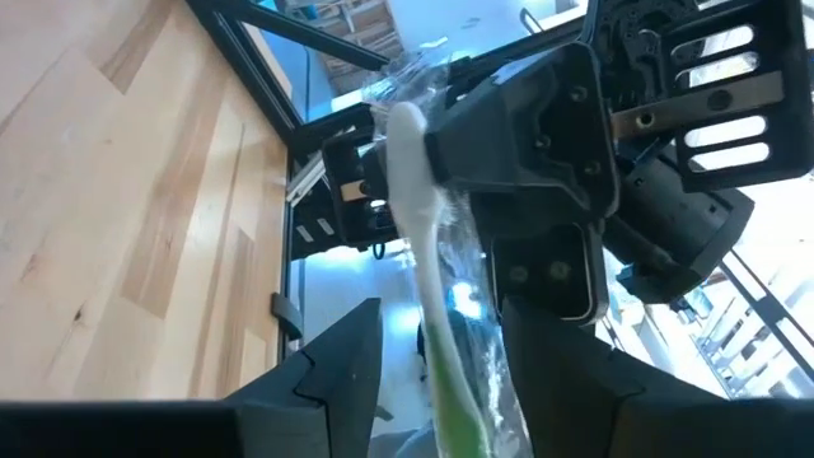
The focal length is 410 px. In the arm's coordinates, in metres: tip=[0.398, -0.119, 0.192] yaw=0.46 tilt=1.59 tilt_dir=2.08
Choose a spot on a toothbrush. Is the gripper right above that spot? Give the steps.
Toothbrush: at (416, 196)
Spot straight below the gripper: (447, 305)
Error right in the picture ~ -0.031 m
Error up in the picture ~ -0.002 m
Picture right, in the arm's axes = (cos(yaw), sin(yaw)) = (cos(0.46), sin(0.46)) = (0.896, 0.444)
Picture up, in the arm's axes = (-sin(yaw), cos(yaw)) = (-0.444, 0.896)
Move = error right * picture right + error up * picture up = -0.031 * (0.896, 0.444) + (-0.002) * (-0.444, 0.896) = (-0.027, -0.016) m
Target = tip + move = (0.398, -0.119) + (-0.027, -0.016) = (0.371, -0.135) m
Distance to move = sqrt((-0.027)**2 + (-0.016)**2) = 0.031 m
Lined up (within 0.02 m)? 0.031 >= 0.02, so no
